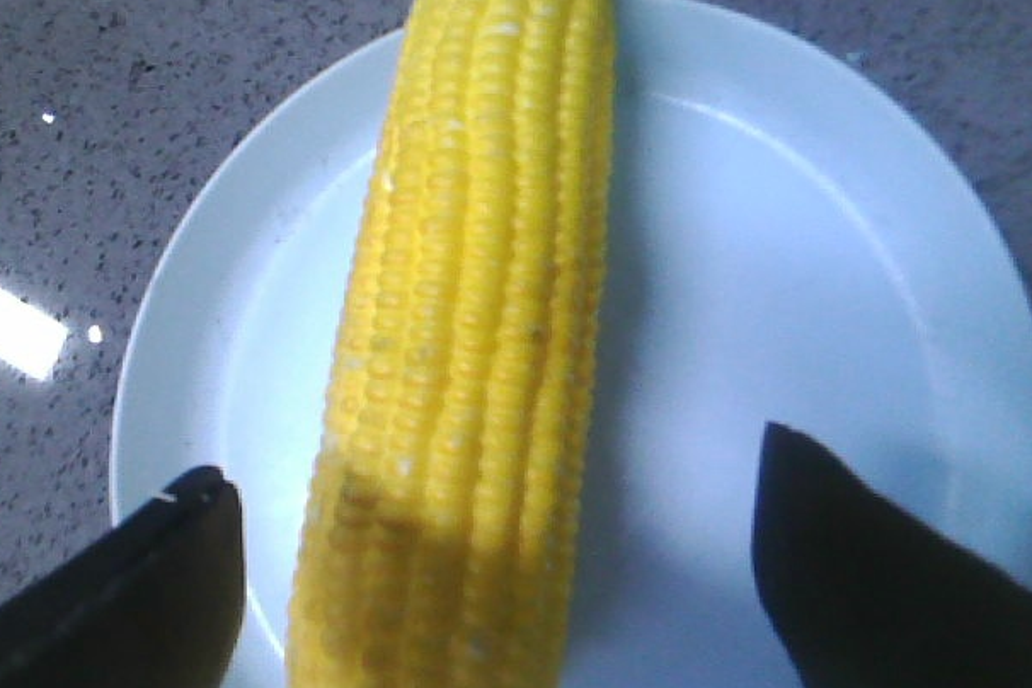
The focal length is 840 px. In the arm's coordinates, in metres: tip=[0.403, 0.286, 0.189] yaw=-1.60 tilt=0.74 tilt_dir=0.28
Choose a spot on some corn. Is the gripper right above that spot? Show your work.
Corn: pixel (430, 613)
Going straight down, the gripper lands at: (542, 531)
Error right in the picture ≈ -0.017 m
Error up in the picture ≈ -0.012 m
Picture right, in the arm's axes = (cos(yaw), sin(yaw)) = (cos(-1.60), sin(-1.60)) = (-0.029, -1.000)
Picture up, in the arm's axes = (-sin(yaw), cos(yaw)) = (1.000, -0.029)
Move = error right × picture right + error up × picture up = -0.017 × (-0.029, -1.000) + (-0.012) × (1.000, -0.029) = (-0.012, 0.017) m
New position = tip + move = (0.403, 0.286) + (-0.012, 0.017) = (0.391, 0.303) m
Length of the move = √((-0.012)² + 0.017²) = 0.021 m
Lined up (within 0.02 m)? 0.021 ≥ 0.02, so no
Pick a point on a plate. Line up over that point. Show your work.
Plate: pixel (811, 273)
Going straight down, the gripper lands at: (542, 531)
Error right in the picture ≈ 0.050 m
Error up in the picture ≈ 0.051 m
Picture right, in the arm's axes = (cos(yaw), sin(yaw)) = (cos(-1.60), sin(-1.60)) = (-0.029, -1.000)
Picture up, in the arm's axes = (-sin(yaw), cos(yaw)) = (1.000, -0.029)
Move = error right × picture right + error up × picture up = 0.050 × (-0.029, -1.000) + 0.051 × (1.000, -0.029) = (0.050, -0.051) m
New position = tip + move = (0.403, 0.286) + (0.050, -0.051) = (0.453, 0.235) m
Length of the move = √(0.050² + (-0.051)²) = 0.071 m
Lined up before moving (within 0.02 m)? 0.071 ≥ 0.02, so no
